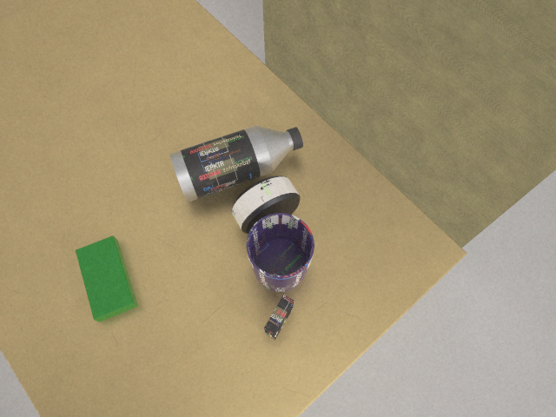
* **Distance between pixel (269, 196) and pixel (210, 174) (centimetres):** 9.2 cm
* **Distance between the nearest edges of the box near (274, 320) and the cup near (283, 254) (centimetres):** 1.2 cm
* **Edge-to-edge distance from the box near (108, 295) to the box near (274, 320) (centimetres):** 16.4 cm
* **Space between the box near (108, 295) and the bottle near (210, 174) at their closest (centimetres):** 10.4 cm
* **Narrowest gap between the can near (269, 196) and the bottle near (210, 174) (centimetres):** 2.7 cm
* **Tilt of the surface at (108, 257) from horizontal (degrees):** 0°
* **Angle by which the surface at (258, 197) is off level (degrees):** 15°
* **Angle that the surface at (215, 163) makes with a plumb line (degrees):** 65°
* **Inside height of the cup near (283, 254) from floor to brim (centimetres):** 7.7 cm
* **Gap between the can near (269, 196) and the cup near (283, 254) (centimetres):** 1.0 cm
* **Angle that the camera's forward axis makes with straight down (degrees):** 23°
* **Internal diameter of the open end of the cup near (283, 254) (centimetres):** 7.2 cm
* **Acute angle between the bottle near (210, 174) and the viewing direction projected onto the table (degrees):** 69°
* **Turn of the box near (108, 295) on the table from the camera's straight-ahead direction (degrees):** 23°
